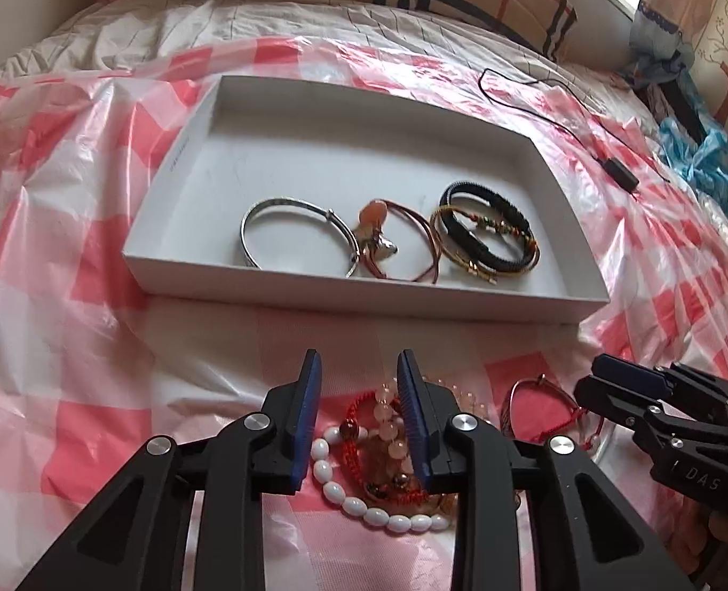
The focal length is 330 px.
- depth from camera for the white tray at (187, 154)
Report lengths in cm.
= 17.8
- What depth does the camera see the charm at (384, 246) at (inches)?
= 7.3
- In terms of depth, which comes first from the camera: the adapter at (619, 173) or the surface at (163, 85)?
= surface at (163, 85)
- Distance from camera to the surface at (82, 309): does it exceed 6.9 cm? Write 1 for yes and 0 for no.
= 1
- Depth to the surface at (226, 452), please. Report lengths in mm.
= 66
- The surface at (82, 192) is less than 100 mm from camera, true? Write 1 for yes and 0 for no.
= 0
